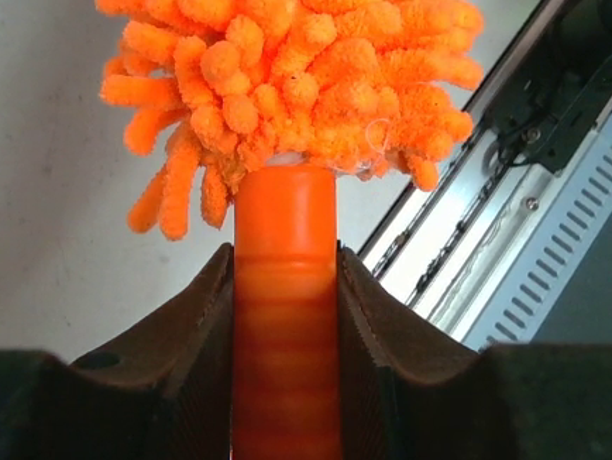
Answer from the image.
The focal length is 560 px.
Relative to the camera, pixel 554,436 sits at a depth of 3.4 centimetres.
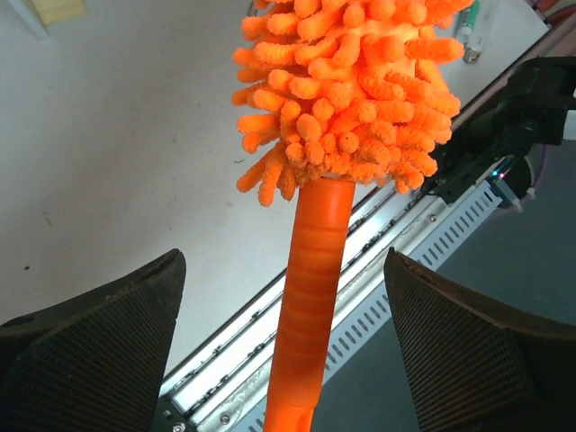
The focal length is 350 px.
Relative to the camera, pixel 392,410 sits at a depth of 42.9 centimetres.
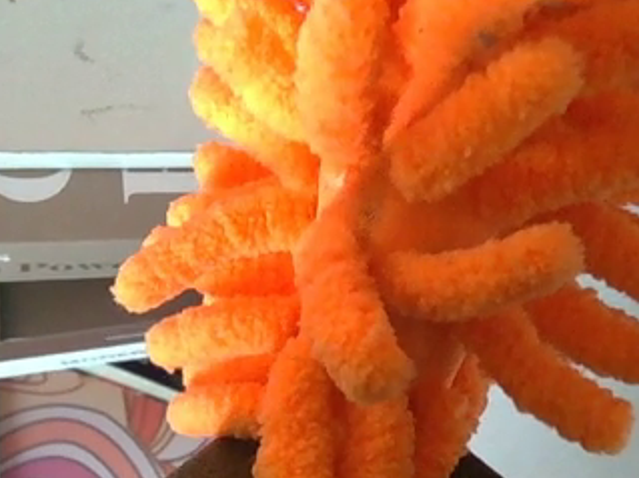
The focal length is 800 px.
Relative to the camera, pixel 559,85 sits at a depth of 8.9 centimetres.
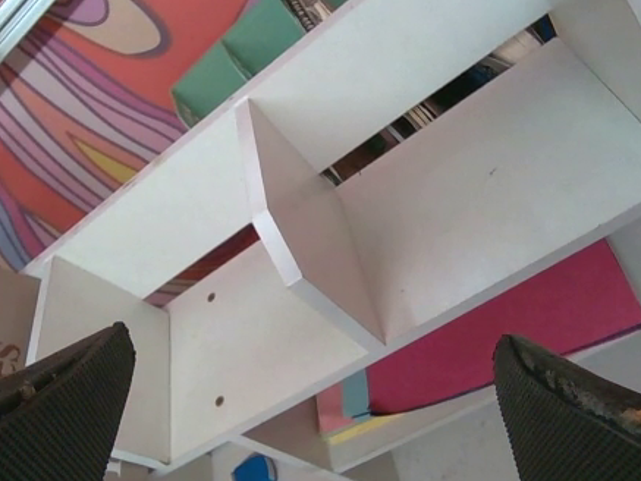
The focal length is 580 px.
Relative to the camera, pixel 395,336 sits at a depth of 34.3 centimetres.
